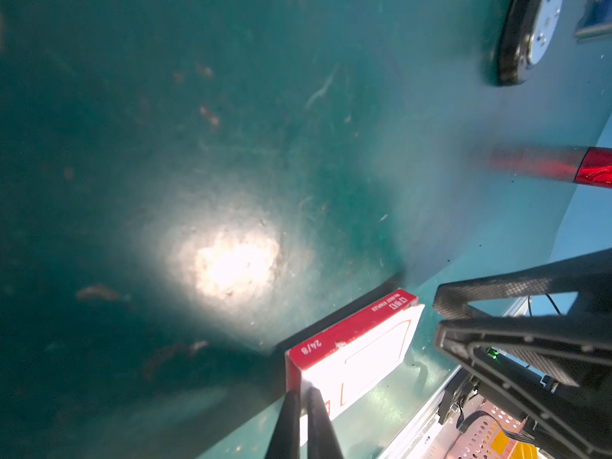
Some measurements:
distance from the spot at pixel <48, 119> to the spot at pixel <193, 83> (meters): 0.02
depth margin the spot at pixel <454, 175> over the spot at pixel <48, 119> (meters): 0.09
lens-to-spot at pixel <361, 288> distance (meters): 0.11
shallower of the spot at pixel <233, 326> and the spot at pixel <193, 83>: spot at pixel <193, 83>
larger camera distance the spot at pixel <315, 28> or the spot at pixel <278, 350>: spot at pixel <278, 350>
